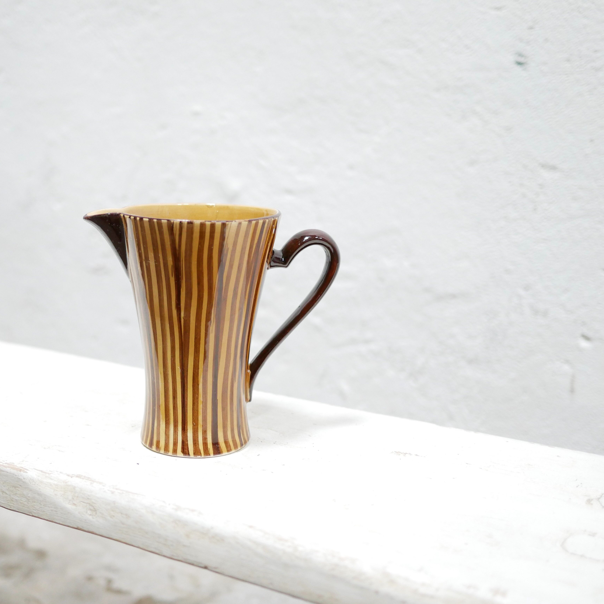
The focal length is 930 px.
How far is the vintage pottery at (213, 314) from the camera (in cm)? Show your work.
Endpoints: (108, 241), (335, 243)
Physical span ~ 18.6 cm
Span in pixels = sqrt((335 - 108)**2 + (243 - 241)**2) = 227 px
Distance = focal length * physical span / span in pixels = 930 * 18.6 / 227 = 76.2 cm
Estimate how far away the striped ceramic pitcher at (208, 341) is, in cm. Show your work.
Endpoints: (109, 242), (335, 242)
Physical span ~ 18.5 cm
Span in pixels = 335 - 109 = 226 px
Distance = focal length * physical span / span in pixels = 930 * 18.5 / 226 = 76.1 cm
